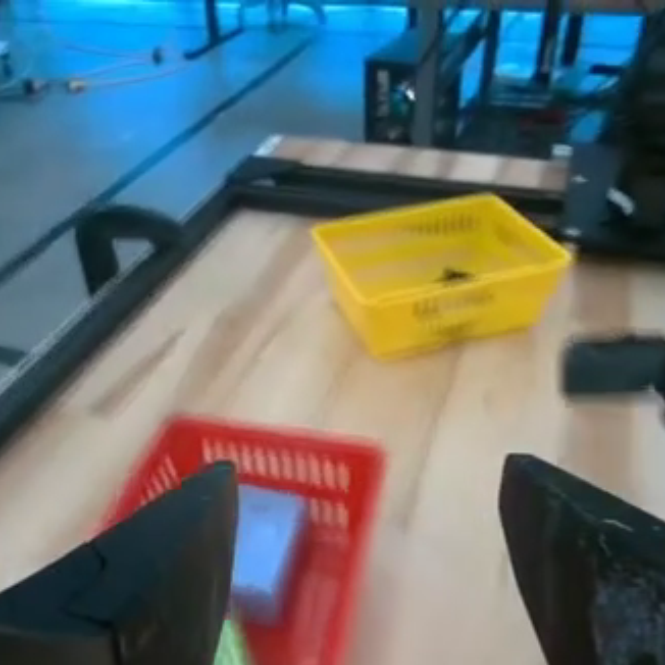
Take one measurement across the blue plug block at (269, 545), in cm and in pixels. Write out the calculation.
Actual size ≈ 6.1 cm
Endpoints: (263, 623), (274, 493)
Size in the image = sqrt((274 - 263)^2 + (623 - 493)^2) = 130 px
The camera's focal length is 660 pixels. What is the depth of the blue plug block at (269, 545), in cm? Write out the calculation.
Distance from the camera = focal length * actual size / size in the image = 660 * 6.1 / 130 = 31.0 cm
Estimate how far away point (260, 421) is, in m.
0.414
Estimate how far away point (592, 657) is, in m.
0.078
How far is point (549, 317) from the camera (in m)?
0.483
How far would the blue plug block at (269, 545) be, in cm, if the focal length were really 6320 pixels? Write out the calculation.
Distance from the camera = focal length * actual size / size in the image = 6320 * 6.1 / 130 = 296.6 cm
